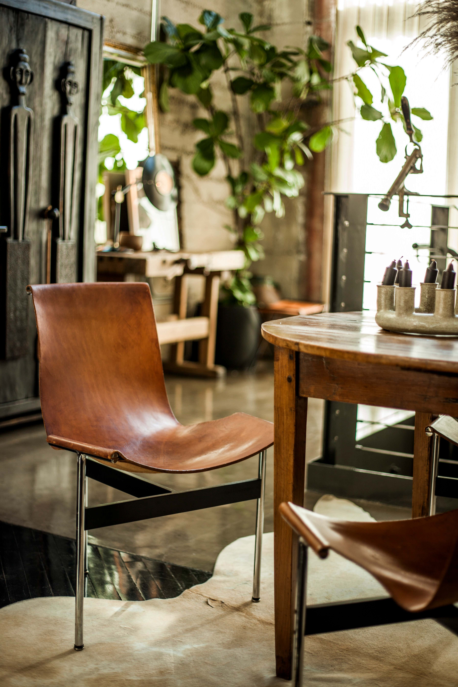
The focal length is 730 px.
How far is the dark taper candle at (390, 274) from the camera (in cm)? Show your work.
Edge pixels: (394, 260), (387, 285)
Actual size ≈ 6.0 cm
Size in the image = √((394 − 387)² + (285 − 260)²) = 26 px
Depth = focal length × actual size ÷ size in the image = 730 × 6.0 ÷ 26 = 168.5 cm
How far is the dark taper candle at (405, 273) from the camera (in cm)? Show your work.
Edge pixels: (406, 260), (405, 287)
Actual size ≈ 5.8 cm
Size in the image = √((406 − 405)² + (287 − 260)²) = 27 px
Depth = focal length × actual size ÷ size in the image = 730 × 5.8 ÷ 27 = 156.8 cm
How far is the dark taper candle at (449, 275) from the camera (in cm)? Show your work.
Edge pixels: (451, 261), (447, 289)
Actual size ≈ 5.8 cm
Size in the image = √((451 − 447)² + (289 − 261)²) = 28 px
Depth = focal length × actual size ÷ size in the image = 730 × 5.8 ÷ 28 = 151.2 cm
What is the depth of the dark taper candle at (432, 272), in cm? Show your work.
Edge pixels: (433, 259), (428, 283)
Actual size ≈ 5.4 cm
Size in the image = √((433 − 428)² + (283 − 259)²) = 25 px
Depth = focal length × actual size ÷ size in the image = 730 × 5.4 ÷ 25 = 157.7 cm
